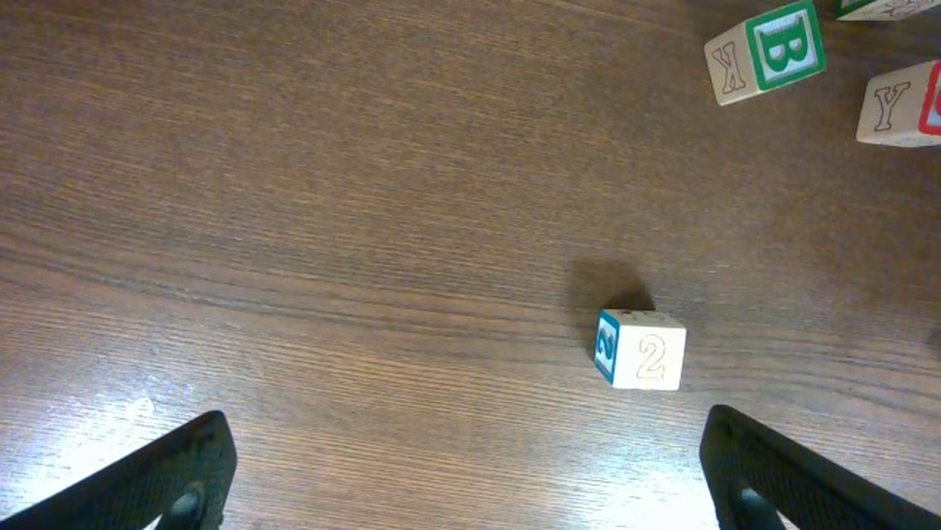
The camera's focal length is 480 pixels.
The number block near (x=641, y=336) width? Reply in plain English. It measures about 39 mm.
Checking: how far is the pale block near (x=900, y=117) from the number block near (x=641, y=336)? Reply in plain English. About 151 mm.
